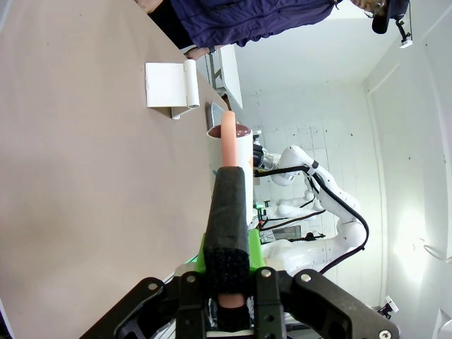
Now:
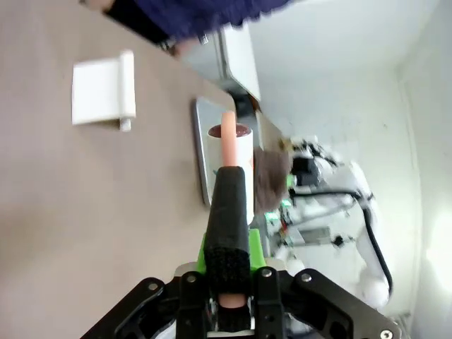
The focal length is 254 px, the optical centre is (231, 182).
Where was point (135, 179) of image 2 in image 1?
[180, 159]
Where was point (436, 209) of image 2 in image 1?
[401, 208]
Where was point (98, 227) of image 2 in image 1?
[162, 192]
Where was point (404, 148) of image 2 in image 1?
[369, 154]
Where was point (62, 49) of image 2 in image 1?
[138, 46]
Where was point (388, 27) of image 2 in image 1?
[357, 43]
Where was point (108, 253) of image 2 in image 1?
[167, 215]
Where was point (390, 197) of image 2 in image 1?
[357, 199]
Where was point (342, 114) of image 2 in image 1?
[310, 122]
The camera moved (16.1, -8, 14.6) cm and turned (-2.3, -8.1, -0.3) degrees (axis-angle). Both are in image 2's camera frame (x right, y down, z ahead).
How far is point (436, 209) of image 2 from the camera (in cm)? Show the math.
Same point in image 1: (401, 208)
Lens distortion: too large to triangulate
Depth ≈ 226.7 cm
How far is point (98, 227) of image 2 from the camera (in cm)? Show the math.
Same point in image 1: (162, 192)
Lens distortion: too large to triangulate
Depth ≈ 39.9 cm
